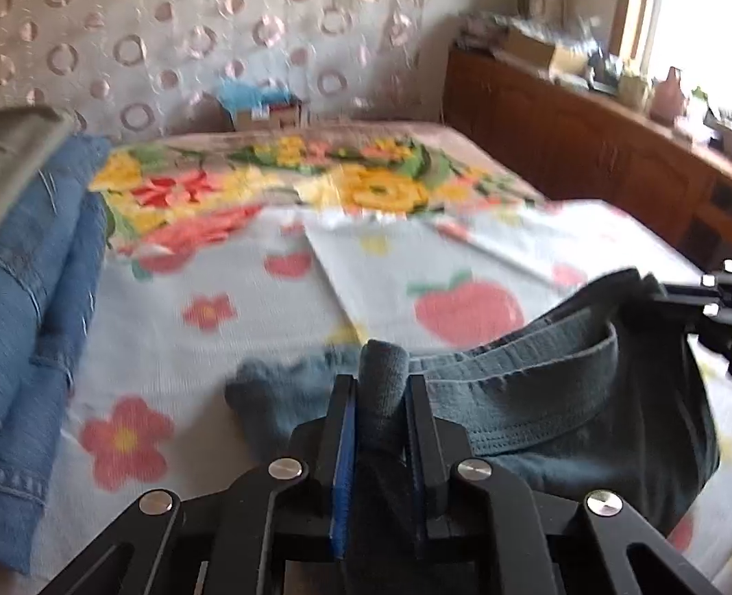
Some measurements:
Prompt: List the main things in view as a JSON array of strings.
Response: ["black gripper", "dark grey-blue garment", "folded blue denim", "khaki cloth", "flowered bedding", "wooden cabinet", "boxes", "pink bottle-shaped object", "patterned curtain or wall covering"]

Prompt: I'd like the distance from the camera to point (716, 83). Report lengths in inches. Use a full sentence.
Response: Point (716, 83) is at a depth of 44.0 inches.

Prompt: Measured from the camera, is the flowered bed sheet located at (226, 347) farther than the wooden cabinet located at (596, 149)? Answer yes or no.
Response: No

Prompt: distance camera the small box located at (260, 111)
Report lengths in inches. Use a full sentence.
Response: The small box located at (260, 111) lies at roughly 64.9 inches from the camera.

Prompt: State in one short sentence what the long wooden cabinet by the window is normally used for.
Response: It is normally used for storing household things.

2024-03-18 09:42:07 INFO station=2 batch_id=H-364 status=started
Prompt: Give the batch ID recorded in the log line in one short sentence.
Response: The batch ID is H-364.

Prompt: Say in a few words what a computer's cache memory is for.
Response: Quick access to frequently used data

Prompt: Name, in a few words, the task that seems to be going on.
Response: Handling or folding clothes

